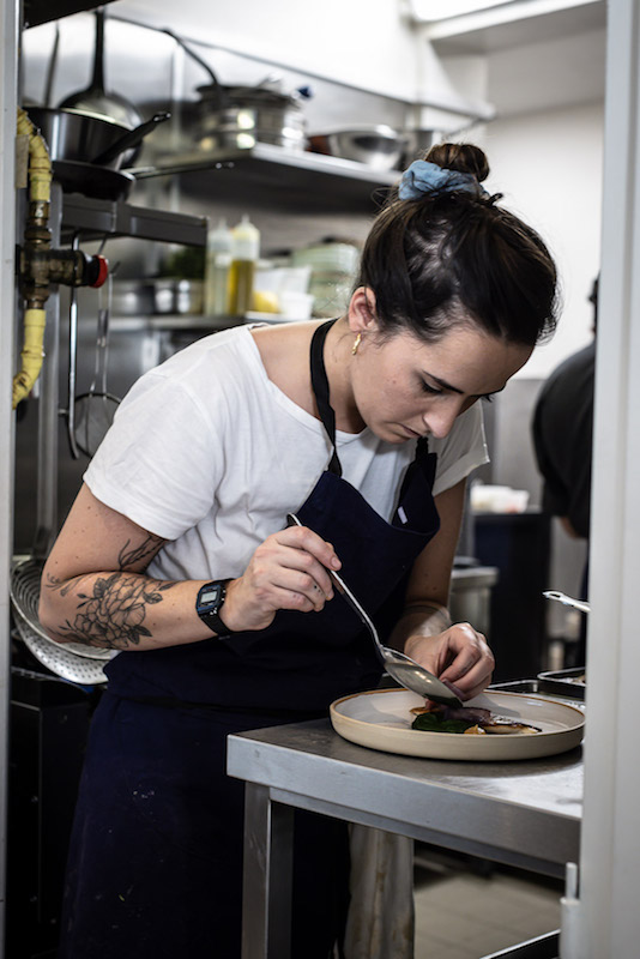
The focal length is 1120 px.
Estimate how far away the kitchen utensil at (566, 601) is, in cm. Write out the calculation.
Endpoints: (544, 591), (590, 610)
Actual size ≈ 6.3 cm
Apparent size = sqrt((590 - 544)^2 + (610 - 591)^2) = 50 px
Depth = focal length * actual size / apparent size = 1120 * 6.3 / 50 = 141.1 cm
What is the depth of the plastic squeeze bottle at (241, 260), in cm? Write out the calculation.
Endpoints: (246, 215), (240, 316)
Actual size ≈ 30.6 cm
Apparent size = sqrt((246 - 240)^2 + (316 - 215)^2) = 101 px
Depth = focal length * actual size / apparent size = 1120 * 30.6 / 101 = 339.3 cm
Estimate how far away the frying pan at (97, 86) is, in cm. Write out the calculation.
Endpoints: (103, 9), (103, 117)
Actual size ≈ 26.7 cm
Apparent size = 117 - 9 = 108 px
Depth = focal length * actual size / apparent size = 1120 * 26.7 / 108 = 276.9 cm
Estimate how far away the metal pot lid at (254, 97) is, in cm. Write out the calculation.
Endpoints: (199, 100), (298, 99)
Actual size ≈ 29.3 cm
Apparent size = sqrt((298 - 199)^2 + (100 - 99)^2) = 99 px
Depth = focal length * actual size / apparent size = 1120 * 29.3 / 99 = 331.5 cm
